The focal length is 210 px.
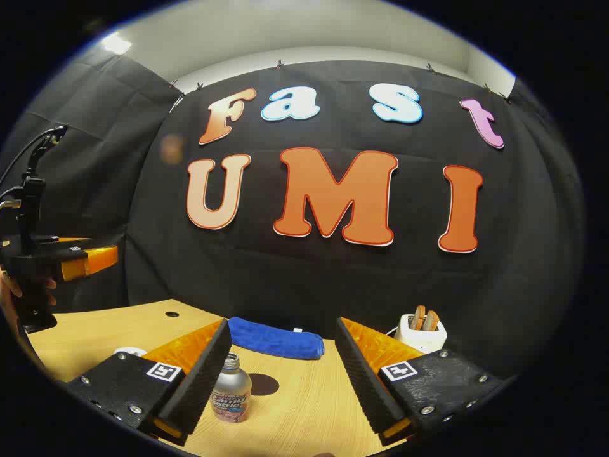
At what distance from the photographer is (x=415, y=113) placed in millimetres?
460

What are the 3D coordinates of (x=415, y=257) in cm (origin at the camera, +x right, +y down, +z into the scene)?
(26.9, 7.6, 43.5)

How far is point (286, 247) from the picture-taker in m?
0.520

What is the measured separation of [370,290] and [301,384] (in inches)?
11.63

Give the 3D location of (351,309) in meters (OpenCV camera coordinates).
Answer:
(0.127, 0.235, 0.480)

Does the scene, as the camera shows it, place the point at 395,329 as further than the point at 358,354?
Yes

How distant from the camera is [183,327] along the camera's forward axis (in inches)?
16.46

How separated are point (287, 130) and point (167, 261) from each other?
2.141ft

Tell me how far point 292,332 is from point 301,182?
455 millimetres

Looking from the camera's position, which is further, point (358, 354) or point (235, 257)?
point (235, 257)

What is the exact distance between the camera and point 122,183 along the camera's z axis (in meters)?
0.570

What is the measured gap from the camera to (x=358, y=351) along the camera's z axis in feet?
0.300

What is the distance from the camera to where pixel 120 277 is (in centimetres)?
54.2

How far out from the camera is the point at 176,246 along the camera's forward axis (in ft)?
1.980

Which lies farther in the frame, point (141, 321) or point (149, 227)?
point (149, 227)

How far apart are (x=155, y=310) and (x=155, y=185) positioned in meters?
0.552

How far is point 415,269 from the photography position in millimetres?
433

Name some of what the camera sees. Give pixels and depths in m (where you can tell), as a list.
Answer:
- folded blue cloth (275, 339): 0.436 m
- white toaster (422, 330): 0.319 m
- table (311, 407)
- dark round coaster (261, 384): 0.261 m
- small silver water bottle (230, 390)
